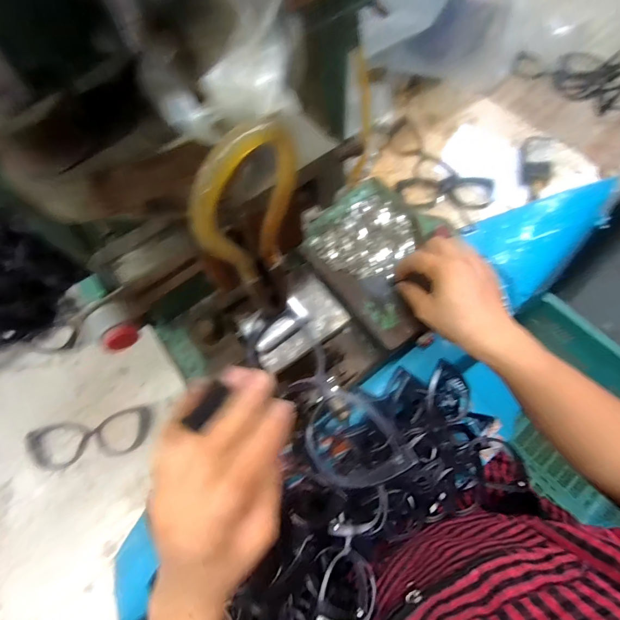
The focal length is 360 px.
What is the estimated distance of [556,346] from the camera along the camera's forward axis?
42.60 inches

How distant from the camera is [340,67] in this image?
1.103 ft

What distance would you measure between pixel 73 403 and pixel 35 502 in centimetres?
11.7

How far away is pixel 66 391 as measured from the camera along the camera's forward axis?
47.1cm

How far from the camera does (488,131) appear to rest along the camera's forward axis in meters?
0.727

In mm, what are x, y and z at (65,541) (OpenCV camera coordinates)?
(-281, 267, 410)

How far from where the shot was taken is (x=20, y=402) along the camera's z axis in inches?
18.59

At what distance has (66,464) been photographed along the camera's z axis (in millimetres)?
446

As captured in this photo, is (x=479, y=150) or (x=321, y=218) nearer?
(x=321, y=218)

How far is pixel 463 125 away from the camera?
0.751m

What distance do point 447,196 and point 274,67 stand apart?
0.548 metres

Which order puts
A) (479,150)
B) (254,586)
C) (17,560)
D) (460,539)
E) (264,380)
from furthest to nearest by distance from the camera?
(479,150), (17,560), (254,586), (460,539), (264,380)

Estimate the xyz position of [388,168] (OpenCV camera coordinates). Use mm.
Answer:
(136, -246, 618)

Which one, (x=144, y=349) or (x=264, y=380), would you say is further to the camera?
(x=144, y=349)

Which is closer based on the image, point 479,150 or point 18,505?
point 18,505

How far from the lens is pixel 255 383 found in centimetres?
23.4

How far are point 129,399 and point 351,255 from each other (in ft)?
1.141

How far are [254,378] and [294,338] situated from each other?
0.060 metres

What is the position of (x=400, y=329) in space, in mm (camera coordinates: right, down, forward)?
(101, 22, 400)

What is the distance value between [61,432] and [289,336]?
1.235 ft

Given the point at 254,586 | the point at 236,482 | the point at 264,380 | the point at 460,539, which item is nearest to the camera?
the point at 236,482

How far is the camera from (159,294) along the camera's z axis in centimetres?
21.5

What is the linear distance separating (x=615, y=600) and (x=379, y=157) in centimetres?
61.0
